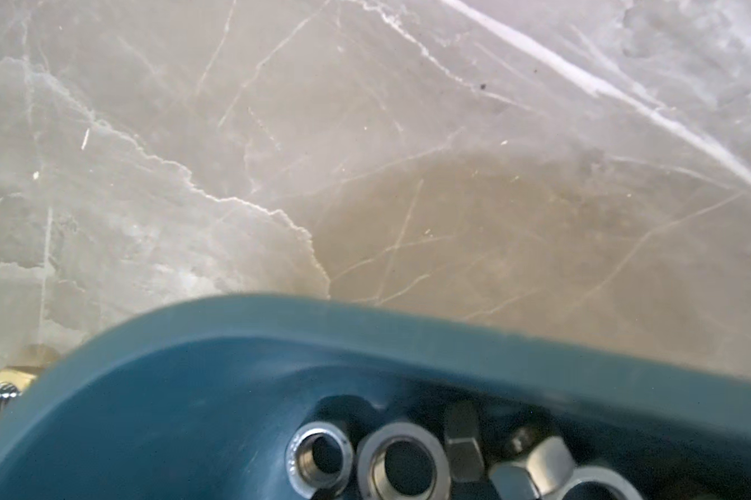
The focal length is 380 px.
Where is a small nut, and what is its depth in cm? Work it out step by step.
Pixel: (523, 477)
Opposite edges: (493, 485), (564, 444)
Apparent span = √((564 - 493)² + (485 - 444)²) = 82 px
Real span ≈ 1.9 cm
Depth = focal length · real span / apparent span = 380 · 1.9 / 82 = 8.8 cm
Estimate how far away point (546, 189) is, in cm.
11.5
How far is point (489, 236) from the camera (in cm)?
11.5
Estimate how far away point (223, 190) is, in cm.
13.0
